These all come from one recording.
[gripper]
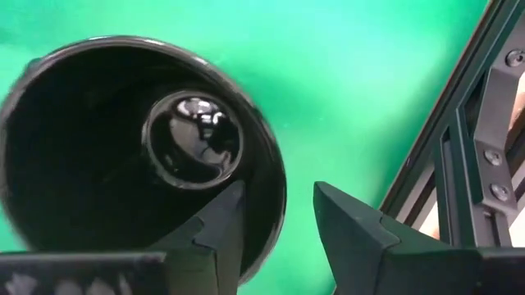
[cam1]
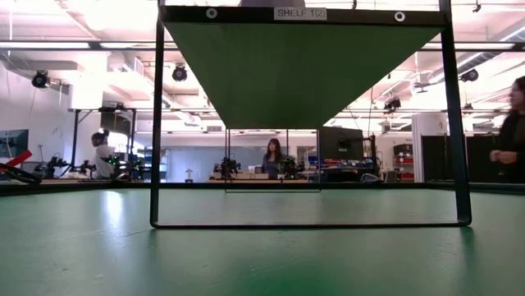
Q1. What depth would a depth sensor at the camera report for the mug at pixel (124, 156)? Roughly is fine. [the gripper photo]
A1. About 16 cm.

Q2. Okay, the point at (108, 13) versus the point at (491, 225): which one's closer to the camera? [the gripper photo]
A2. The point at (491, 225).

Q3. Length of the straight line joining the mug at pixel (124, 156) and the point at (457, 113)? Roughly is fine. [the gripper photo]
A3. About 20 cm.

